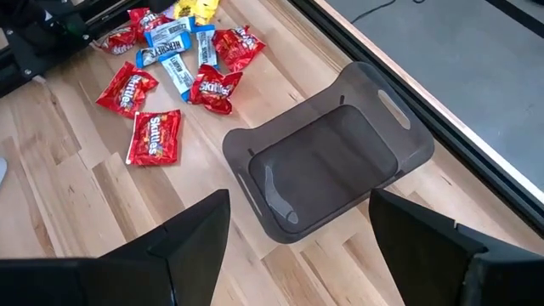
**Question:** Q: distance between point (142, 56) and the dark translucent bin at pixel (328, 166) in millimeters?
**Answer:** 346

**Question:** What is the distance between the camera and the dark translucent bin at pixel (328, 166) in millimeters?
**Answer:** 365

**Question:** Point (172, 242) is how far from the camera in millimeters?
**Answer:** 65

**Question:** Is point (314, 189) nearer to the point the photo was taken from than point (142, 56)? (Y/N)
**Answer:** Y

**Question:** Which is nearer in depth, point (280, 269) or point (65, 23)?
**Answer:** point (280, 269)

